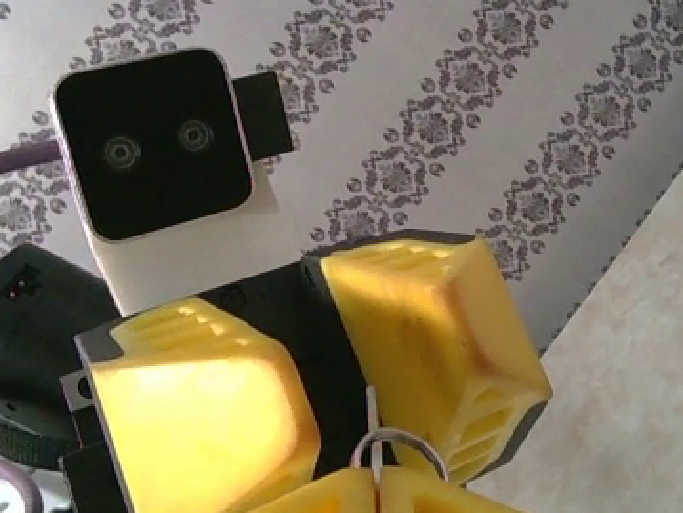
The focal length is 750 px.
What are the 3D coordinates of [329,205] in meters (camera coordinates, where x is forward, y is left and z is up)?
(0.727, 0.011, 0.050)

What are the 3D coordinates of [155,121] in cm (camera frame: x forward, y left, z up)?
(18.5, 4.6, 3.4)

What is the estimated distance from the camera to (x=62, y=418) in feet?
0.817

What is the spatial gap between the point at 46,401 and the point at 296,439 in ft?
0.552

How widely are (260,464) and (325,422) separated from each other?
3.12 inches

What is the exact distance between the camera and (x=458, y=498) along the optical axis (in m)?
0.082

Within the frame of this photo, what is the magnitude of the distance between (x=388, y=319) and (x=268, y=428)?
4.3cm

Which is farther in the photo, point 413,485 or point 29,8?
point 29,8

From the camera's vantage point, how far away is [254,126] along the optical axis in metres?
0.195

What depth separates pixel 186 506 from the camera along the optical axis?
0.373ft

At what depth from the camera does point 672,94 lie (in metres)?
0.741

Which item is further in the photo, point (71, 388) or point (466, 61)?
point (466, 61)

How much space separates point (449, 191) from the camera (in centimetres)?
73.8

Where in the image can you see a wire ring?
(399, 439)

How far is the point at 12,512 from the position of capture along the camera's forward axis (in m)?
0.337

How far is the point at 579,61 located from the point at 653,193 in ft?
0.518

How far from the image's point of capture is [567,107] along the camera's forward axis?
73.3 cm

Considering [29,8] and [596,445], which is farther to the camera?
[29,8]
